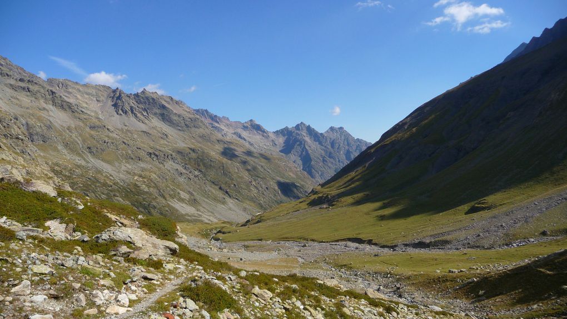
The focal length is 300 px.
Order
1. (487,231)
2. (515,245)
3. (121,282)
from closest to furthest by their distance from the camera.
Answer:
1. (121,282)
2. (515,245)
3. (487,231)

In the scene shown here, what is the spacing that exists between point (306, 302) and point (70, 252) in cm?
1741

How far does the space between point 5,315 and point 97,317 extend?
135 inches

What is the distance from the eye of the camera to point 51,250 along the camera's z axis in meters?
19.7

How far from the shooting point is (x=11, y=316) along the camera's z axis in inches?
481

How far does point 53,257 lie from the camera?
1828cm

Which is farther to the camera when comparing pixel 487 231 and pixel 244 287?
pixel 487 231

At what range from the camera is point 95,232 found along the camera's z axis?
27250 mm

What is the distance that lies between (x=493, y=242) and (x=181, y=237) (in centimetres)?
6854

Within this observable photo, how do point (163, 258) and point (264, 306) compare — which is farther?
point (163, 258)

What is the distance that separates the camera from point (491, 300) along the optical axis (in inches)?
1278

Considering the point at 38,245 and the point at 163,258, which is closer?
the point at 38,245

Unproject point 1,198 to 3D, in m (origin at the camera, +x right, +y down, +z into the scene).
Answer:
(-23.88, 3.28, 25.14)

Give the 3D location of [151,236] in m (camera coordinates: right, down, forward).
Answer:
(-14.14, 8.24, 31.73)

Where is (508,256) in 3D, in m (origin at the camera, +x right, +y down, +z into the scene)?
(39.40, 17.00, 51.94)

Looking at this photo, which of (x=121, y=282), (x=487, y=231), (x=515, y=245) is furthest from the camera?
(x=487, y=231)

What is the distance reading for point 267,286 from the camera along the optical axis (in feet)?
77.4

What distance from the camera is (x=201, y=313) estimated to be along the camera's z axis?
53.2ft

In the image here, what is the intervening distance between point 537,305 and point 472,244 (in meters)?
49.1

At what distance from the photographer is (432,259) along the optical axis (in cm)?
6128

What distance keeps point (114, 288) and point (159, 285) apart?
3106mm

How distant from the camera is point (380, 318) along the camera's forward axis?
24.3 metres

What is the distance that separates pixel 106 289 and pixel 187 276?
731 cm
